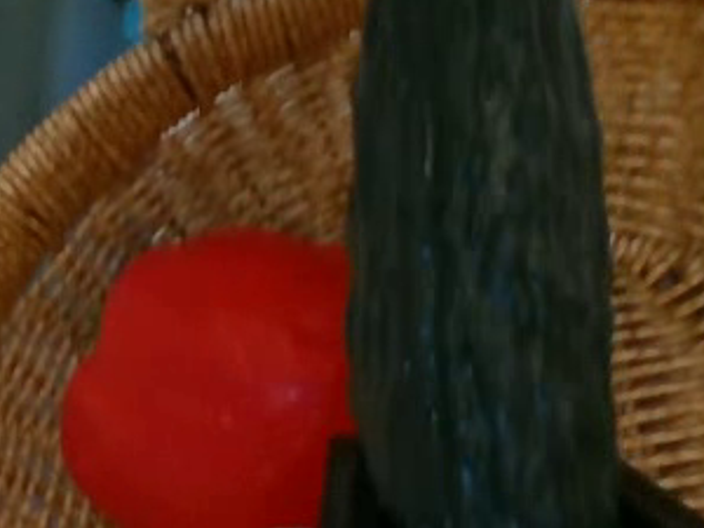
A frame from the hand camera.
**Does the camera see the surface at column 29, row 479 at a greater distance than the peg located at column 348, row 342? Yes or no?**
no peg in this image

**Find the real distance, not the image one, between the dark green cucumber located at column 486, row 247 and the surface at column 259, row 357. Report lengths in mm.**
130

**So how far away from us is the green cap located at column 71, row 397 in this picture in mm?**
green cap not found

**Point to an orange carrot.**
no orange carrot in view

